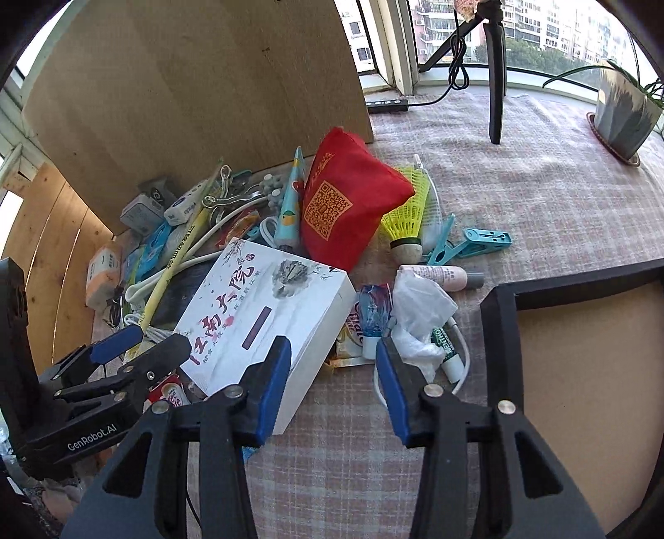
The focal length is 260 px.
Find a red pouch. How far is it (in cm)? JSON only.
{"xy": [351, 190], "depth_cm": 17.7}
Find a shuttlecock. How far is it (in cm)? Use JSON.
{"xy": [402, 223], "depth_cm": 20.3}
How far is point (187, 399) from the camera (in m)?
0.21
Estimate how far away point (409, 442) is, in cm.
6.4
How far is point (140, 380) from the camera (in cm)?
9.7
